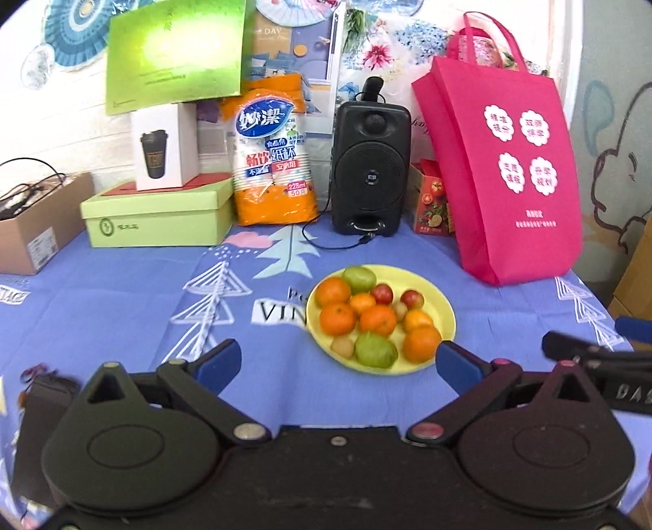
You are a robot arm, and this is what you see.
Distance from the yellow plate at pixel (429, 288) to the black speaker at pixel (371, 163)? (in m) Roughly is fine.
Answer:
0.21 meters.
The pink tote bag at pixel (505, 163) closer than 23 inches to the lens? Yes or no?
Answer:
Yes.
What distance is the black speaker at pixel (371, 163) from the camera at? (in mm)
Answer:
460 millimeters.
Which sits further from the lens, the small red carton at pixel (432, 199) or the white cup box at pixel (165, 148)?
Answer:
The small red carton.
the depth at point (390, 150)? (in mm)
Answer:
448 millimeters.
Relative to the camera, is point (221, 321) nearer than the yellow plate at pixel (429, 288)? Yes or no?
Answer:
Yes.
